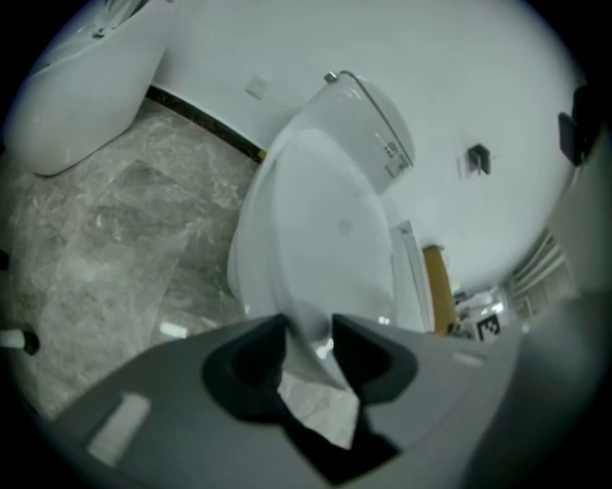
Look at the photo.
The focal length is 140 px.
Prompt: I'd like the distance from the camera to the cistern at 377,119.
A. 23 in B. 12 in
Response: B

Prompt: How far away does the point at 416,184 sit from the point where this was shot?
A. 16 in B. 29 in
Response: B

Prompt: hey which is further back, the point at 215,317 or the point at 421,288
A. the point at 421,288 B. the point at 215,317
Response: A

Prompt: farther from camera: the point at 231,152 or the point at 419,189?
A. the point at 419,189 B. the point at 231,152
Response: A

Prompt: What's the camera's distance to the point at 216,157?
A. 11 in B. 23 in C. 5 in
Response: B

Prompt: What depth would a depth sensor at the camera report for the point at 233,180?
A. 24 in B. 47 in
Response: A

